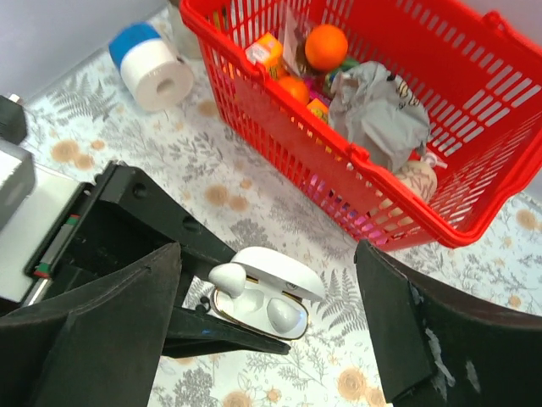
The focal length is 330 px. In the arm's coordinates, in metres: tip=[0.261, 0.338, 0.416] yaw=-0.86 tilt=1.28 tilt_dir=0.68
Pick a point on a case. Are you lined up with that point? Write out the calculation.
Case: pixel (262, 297)
Spot straight below the gripper: (265, 260)
Gap right in the image ≈ -0.001 m
Gap up in the image ≈ -0.015 m
Image right, in the arm's axes = (cos(yaw), sin(yaw)) = (cos(-0.86), sin(-0.86)) = (0.652, -0.758)
Image up, in the arm's axes = (-sin(yaw), cos(yaw)) = (0.758, 0.652)
Move = gap right × image right + gap up × image up = -0.001 × (0.652, -0.758) + (-0.015) × (0.758, 0.652) = (-0.012, -0.009) m
New position = tip + move = (0.261, 0.338) + (-0.012, -0.009) = (0.249, 0.329) m
Distance to move = √((-0.012)² + (-0.009)²) = 0.015 m
Lined up (within 0.02 m)? 0.015 < 0.02, so yes
